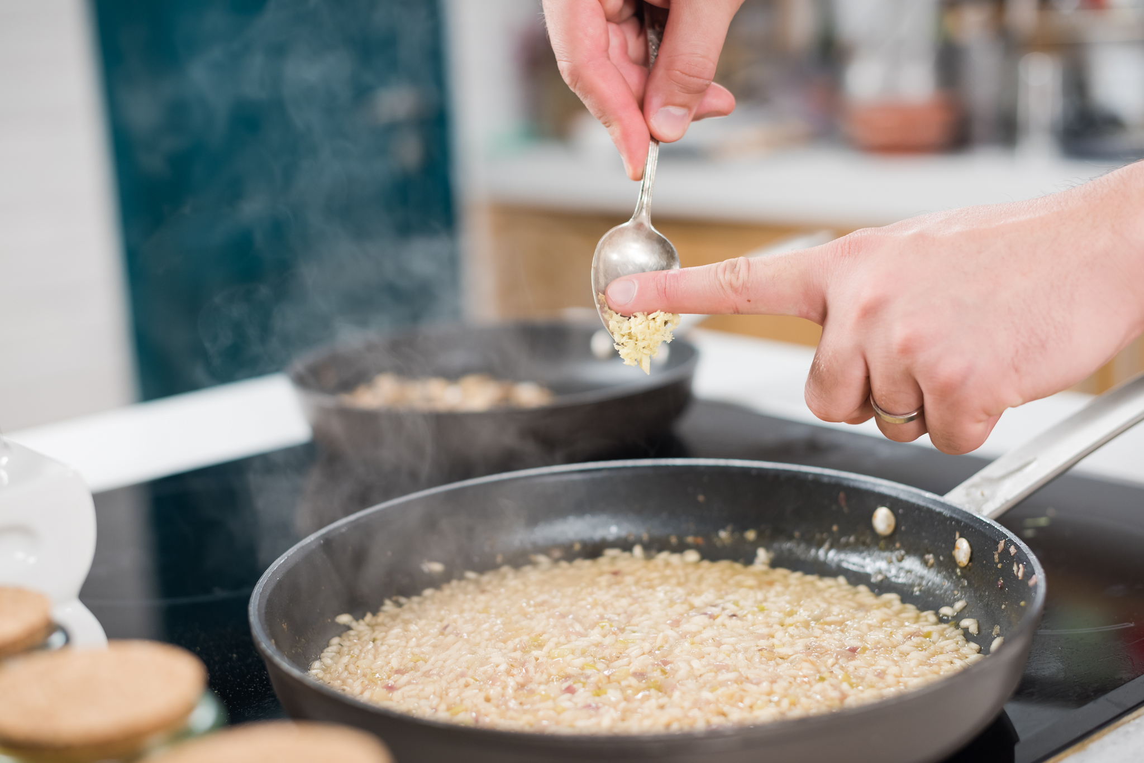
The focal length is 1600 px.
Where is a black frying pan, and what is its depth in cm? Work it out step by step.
Pixel: (497, 432)
Endpoints: (302, 405), (690, 395)
Size in the image = sqrt((690 - 302)**2 + (405 - 395)**2) = 388 px
True size ~ 21.2 cm
Depth = focal length * true size / size in the image = 1600 * 21.2 / 388 = 87.4 cm
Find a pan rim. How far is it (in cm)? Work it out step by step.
Pixel: (642, 739)
Endpoints: (253, 625), (1042, 602)
Size in the image = sqrt((1042 - 253)**2 + (625 - 602)**2) = 789 px
True size ~ 27.5 cm
Depth = focal length * true size / size in the image = 1600 * 27.5 / 789 = 55.8 cm
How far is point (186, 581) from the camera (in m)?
0.778
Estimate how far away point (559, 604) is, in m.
0.744
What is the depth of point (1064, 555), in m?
0.758
